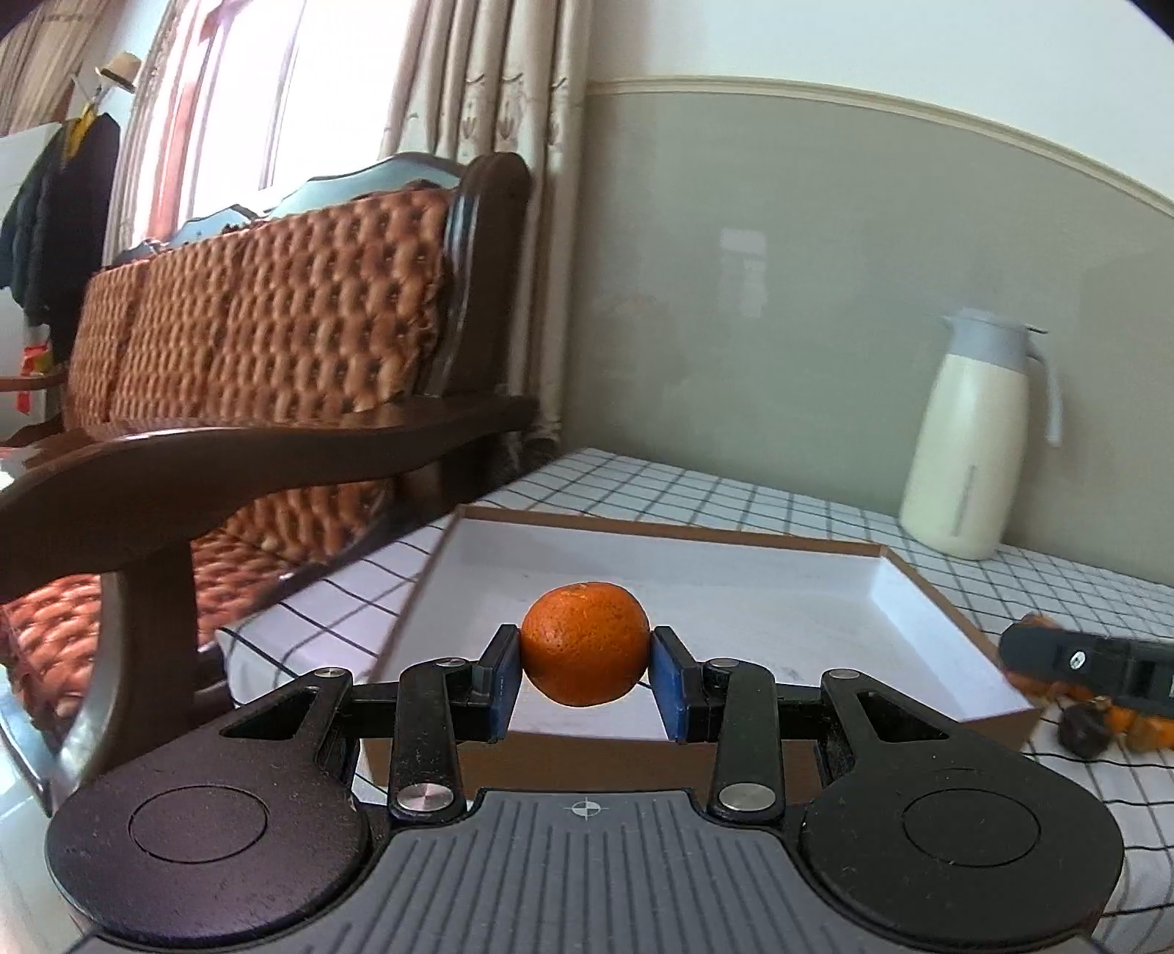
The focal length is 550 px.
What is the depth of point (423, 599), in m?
0.278
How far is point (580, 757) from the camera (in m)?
0.193
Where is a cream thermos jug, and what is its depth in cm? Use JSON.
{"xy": [968, 459], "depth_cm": 48.0}
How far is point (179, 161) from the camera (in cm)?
115.2
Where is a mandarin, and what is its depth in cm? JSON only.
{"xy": [585, 634], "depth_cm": 13.4}
